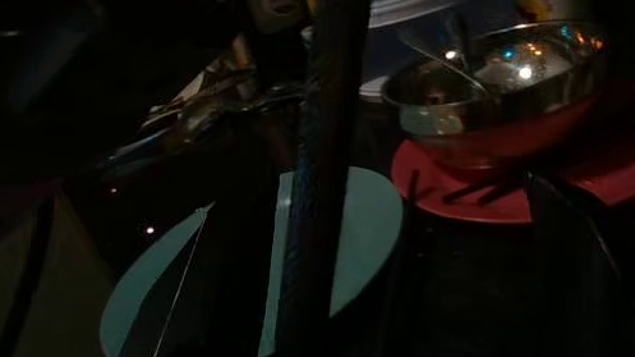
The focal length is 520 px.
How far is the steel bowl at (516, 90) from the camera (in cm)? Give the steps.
Physical span: about 13.6 cm
Edge pixels: (408, 133), (606, 56)
Apparent span = sqrt((606 - 408)^2 + (133 - 56)^2) = 212 px
Depth = focal length * physical span / apparent span = 520 * 13.6 / 212 = 33.4 cm
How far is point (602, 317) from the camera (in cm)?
7.6
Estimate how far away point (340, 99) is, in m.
0.077
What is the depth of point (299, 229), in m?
0.080
